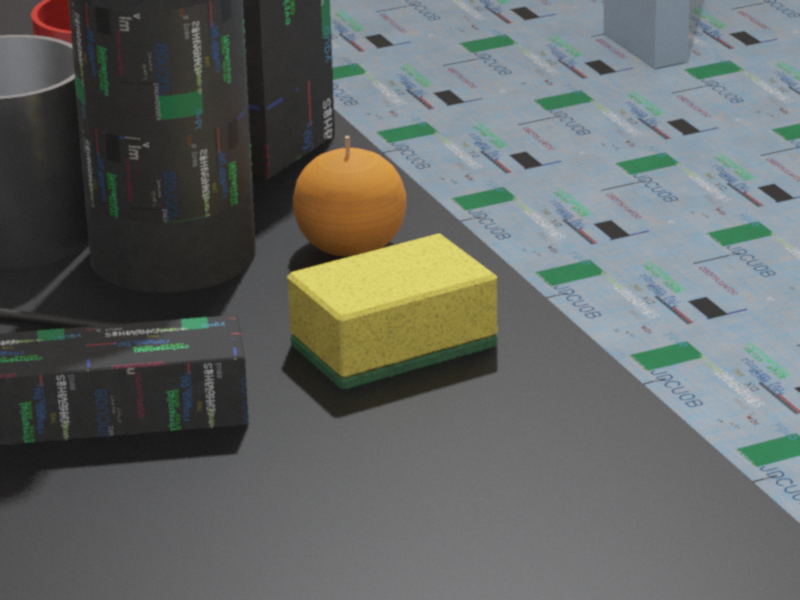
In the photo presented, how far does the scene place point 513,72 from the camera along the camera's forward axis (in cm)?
388.4

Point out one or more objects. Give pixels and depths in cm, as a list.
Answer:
- sponge [392, 310]: 132.6 cm

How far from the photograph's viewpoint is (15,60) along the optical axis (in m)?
1.496

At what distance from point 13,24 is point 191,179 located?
41.3 centimetres

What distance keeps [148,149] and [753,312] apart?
1.905 metres

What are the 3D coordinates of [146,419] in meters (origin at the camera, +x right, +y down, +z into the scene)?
(-0.119, 0.056, 1.294)

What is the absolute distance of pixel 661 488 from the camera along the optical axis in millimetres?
1243

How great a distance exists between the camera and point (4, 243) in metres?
1.451

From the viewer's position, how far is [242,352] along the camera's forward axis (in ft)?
4.232

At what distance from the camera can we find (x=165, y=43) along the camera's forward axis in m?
1.367

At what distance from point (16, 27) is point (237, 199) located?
397 millimetres

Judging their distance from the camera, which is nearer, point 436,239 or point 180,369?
point 180,369

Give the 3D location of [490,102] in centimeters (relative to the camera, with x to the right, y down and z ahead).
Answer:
(12.4, -27.1, 379.0)

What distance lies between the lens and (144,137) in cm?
139.0

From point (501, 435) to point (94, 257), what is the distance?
0.901ft

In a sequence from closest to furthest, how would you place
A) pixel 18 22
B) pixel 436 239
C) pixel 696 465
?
1. pixel 696 465
2. pixel 436 239
3. pixel 18 22

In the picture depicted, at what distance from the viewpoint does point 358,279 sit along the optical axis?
1348 mm
